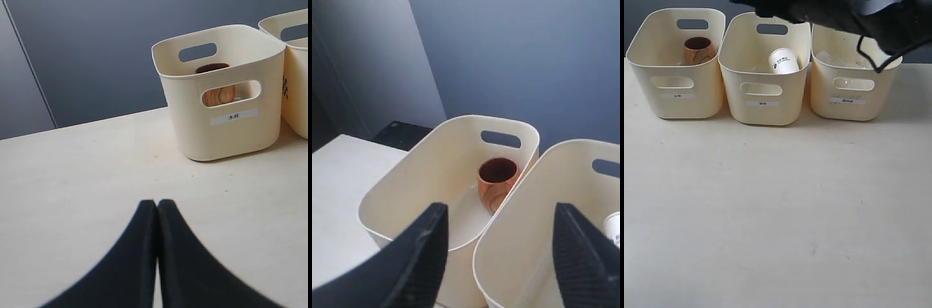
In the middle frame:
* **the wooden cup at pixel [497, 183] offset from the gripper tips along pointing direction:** 31.7 cm
